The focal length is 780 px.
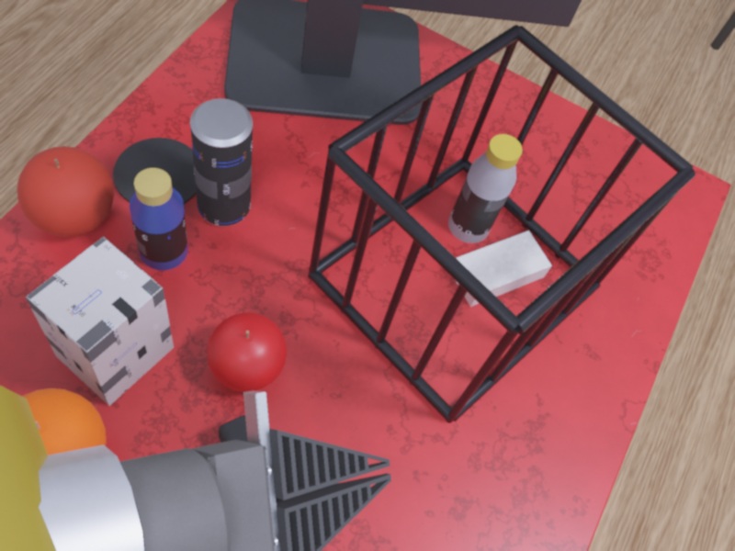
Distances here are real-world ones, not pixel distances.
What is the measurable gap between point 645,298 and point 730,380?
1.04 metres

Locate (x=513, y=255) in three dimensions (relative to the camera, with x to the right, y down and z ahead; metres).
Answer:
(0.145, -0.020, 0.776)

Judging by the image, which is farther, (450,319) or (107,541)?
(450,319)

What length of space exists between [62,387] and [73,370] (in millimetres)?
17

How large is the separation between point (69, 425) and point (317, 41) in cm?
46.9

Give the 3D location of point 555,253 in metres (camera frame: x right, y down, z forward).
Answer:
(0.194, -0.023, 0.807)

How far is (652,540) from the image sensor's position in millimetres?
1501

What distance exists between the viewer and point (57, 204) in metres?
0.69

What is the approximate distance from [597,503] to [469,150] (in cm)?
37.1

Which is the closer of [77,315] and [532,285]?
[77,315]

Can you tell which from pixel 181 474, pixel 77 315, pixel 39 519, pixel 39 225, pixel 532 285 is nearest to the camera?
pixel 39 519

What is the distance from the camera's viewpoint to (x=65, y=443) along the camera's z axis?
22.85 inches

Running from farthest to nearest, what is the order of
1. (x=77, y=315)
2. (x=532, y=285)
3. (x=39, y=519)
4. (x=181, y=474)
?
1. (x=532, y=285)
2. (x=77, y=315)
3. (x=181, y=474)
4. (x=39, y=519)

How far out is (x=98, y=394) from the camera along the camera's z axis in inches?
26.28

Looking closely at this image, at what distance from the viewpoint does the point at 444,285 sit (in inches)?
30.63

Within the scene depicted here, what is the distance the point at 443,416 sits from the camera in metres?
0.70

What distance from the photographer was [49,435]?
57.7 cm

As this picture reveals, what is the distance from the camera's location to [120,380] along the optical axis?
2.151 ft

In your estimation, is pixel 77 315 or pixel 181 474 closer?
pixel 181 474

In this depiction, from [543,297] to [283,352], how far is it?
236 mm

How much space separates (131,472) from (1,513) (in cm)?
6.3

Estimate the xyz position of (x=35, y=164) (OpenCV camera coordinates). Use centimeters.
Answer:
(-29.4, -9.8, 69.2)

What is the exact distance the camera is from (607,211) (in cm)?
85.3
